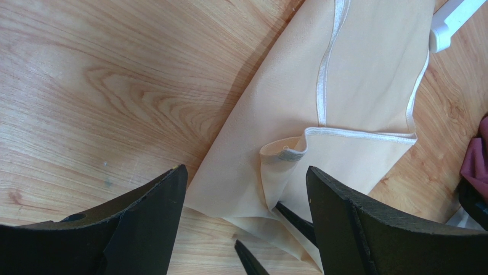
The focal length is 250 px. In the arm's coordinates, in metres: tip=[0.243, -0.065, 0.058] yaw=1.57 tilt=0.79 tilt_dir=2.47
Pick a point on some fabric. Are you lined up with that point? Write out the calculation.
Fabric: pixel (321, 115)
Going straight down, the gripper lands at: (214, 150)
Offset right in the image ≈ 0.115 m
Offset up in the image ≈ 0.016 m
Image right, in the arm's axes = (cos(yaw), sin(yaw)) = (cos(1.57), sin(1.57)) = (0.001, 1.000)
Image up, in the arm's axes = (-sin(yaw), cos(yaw)) = (-1.000, 0.001)
Move = offset right × image right + offset up × image up = 0.115 × (0.001, 1.000) + 0.016 × (-1.000, 0.001) = (-0.016, 0.115) m
Goal = tip + move = (0.243, -0.065) + (-0.016, 0.115) = (0.227, 0.050) m
Length of the move = √((-0.016)² + 0.115²) = 0.116 m
Lined up (within 0.02 m)? 0.116 ≥ 0.02, so no
